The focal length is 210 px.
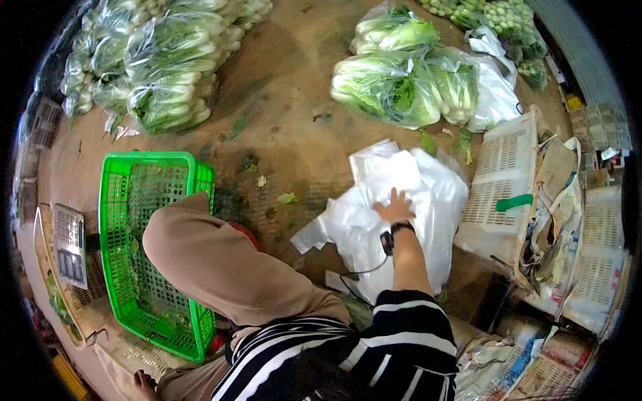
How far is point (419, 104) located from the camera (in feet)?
1.622

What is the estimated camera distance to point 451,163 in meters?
0.725

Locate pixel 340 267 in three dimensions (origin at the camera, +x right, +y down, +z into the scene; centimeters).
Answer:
(5.3, 21.5, 64.7)

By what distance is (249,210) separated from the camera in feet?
2.073

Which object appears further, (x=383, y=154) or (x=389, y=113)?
(x=383, y=154)

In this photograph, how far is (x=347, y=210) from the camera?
64.6 centimetres

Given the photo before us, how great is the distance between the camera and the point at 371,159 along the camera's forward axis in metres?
0.650

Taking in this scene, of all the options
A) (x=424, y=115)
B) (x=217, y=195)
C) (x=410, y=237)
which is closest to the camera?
(x=410, y=237)

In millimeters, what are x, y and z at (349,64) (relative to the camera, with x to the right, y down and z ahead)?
(78, -418, 523)

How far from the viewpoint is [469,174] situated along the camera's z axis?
2.445 feet

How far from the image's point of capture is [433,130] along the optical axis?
0.709 m

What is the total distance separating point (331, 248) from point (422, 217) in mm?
333

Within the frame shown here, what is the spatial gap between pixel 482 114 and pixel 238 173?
41.59 inches

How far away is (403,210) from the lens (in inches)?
25.25

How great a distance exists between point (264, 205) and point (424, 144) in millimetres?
620

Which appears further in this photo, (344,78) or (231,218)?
(231,218)

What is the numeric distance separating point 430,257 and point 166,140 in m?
1.096

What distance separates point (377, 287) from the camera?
0.598 m

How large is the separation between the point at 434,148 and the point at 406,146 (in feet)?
0.434

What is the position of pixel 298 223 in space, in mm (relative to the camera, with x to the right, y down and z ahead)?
(-82, 72, 656)

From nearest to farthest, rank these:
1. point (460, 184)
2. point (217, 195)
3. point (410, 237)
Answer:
1. point (410, 237)
2. point (217, 195)
3. point (460, 184)

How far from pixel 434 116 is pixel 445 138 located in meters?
0.219

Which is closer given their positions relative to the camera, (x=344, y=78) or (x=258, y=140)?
(x=344, y=78)
